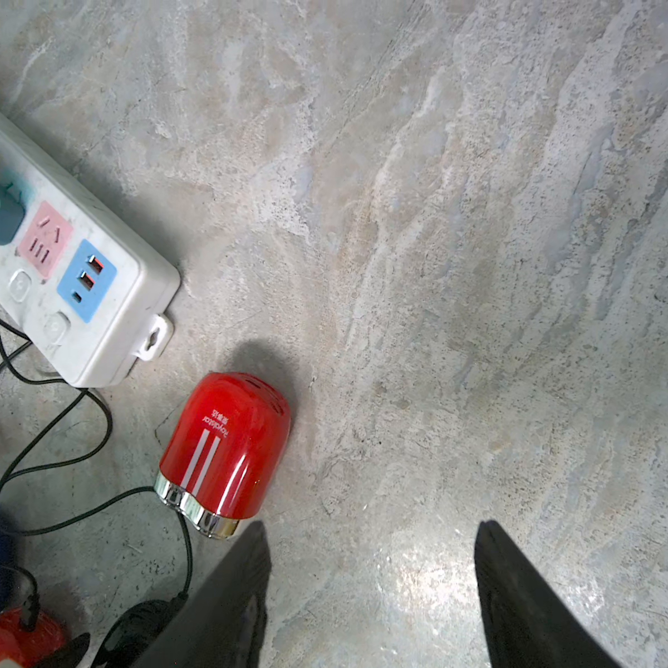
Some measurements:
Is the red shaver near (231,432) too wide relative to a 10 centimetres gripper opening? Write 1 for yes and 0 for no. 0
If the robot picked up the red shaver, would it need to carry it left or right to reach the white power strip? left
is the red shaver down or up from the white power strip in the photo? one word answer down
